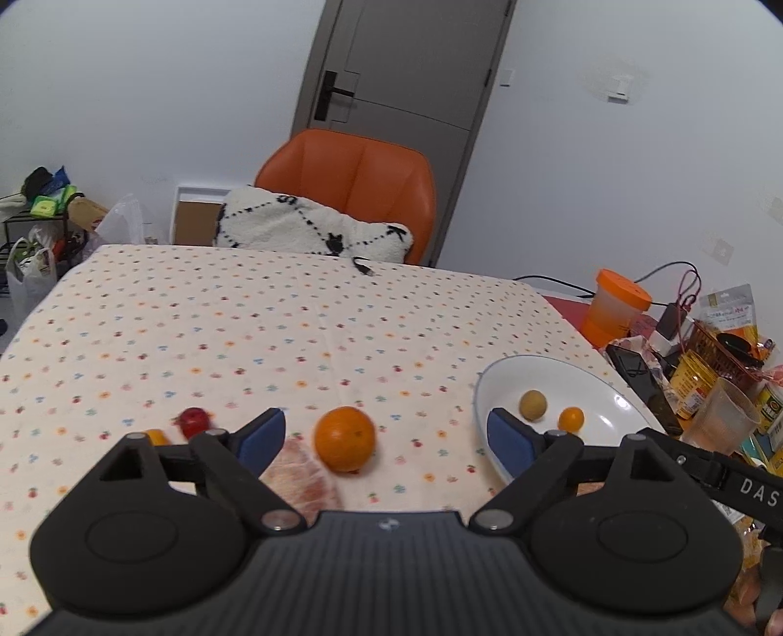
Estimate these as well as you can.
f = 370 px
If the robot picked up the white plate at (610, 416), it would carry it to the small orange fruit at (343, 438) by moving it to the left in the frame.
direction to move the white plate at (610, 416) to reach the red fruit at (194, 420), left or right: left
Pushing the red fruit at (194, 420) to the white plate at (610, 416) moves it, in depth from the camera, farther
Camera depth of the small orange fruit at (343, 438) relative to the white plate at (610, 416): closer.
